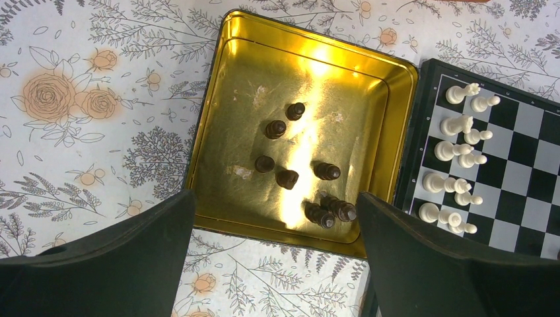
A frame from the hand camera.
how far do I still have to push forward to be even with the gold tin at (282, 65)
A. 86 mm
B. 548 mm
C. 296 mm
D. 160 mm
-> D
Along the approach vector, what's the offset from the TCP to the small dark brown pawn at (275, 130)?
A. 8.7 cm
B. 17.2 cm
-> A
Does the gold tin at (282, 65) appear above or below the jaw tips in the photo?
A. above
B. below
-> A
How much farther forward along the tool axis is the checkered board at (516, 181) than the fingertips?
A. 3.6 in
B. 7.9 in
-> A
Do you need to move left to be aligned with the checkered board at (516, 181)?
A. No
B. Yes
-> A
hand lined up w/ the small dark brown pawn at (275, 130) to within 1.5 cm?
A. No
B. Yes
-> A
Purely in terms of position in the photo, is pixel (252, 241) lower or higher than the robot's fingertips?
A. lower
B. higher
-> A
